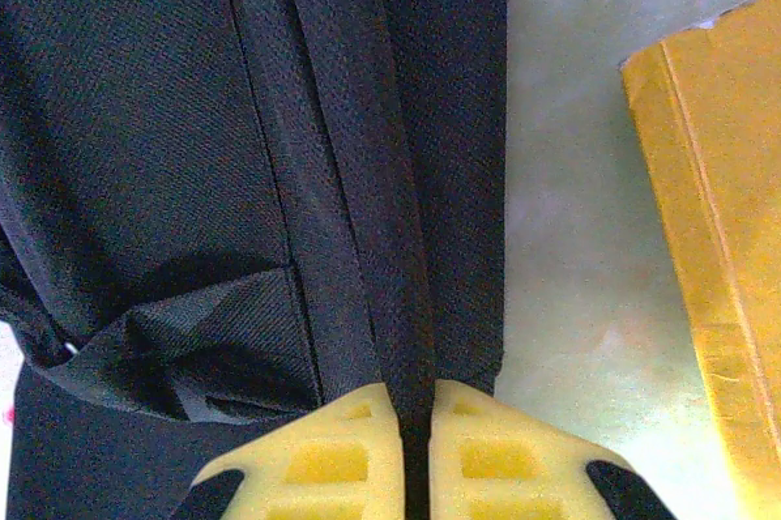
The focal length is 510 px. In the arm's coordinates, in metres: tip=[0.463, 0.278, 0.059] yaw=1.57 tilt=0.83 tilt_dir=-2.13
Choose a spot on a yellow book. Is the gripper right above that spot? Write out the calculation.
Yellow book: pixel (741, 235)
Where the gripper would land: (530, 353)
Error right in the image ≈ 0.047 m
Error up in the image ≈ 0.031 m
Image right, in the arm's axes = (cos(yaw), sin(yaw)) = (cos(1.57), sin(1.57)) = (0.001, 1.000)
Image up, in the arm's axes = (-sin(yaw), cos(yaw)) = (-1.000, 0.001)
Move = error right × image right + error up × image up = 0.047 × (0.001, 1.000) + 0.031 × (-1.000, 0.001) = (-0.031, 0.047) m
New position = tip + move = (0.463, 0.278) + (-0.031, 0.047) = (0.432, 0.325) m
Length of the move = √((-0.031)² + 0.047²) = 0.056 m
Lined up (within 0.02 m)? 0.056 ≥ 0.02, so no
